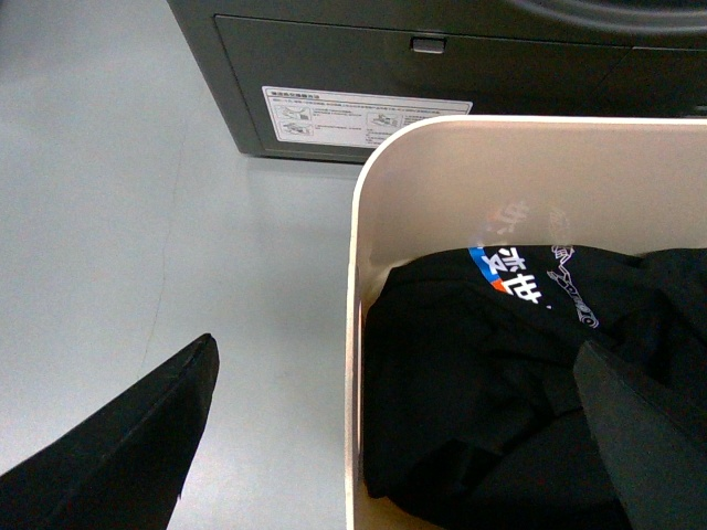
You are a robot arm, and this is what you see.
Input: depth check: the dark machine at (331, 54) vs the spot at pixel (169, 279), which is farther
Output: The farther one is the spot at pixel (169, 279).
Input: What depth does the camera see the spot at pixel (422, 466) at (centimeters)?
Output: Depth: 31.0 centimeters.
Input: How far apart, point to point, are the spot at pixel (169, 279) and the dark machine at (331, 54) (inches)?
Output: ~10.2 inches
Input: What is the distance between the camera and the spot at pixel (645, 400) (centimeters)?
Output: Approximately 7.9 centimeters.
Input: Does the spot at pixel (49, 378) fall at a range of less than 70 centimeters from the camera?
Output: yep
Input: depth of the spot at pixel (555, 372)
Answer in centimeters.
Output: Roughly 32.8 centimeters.
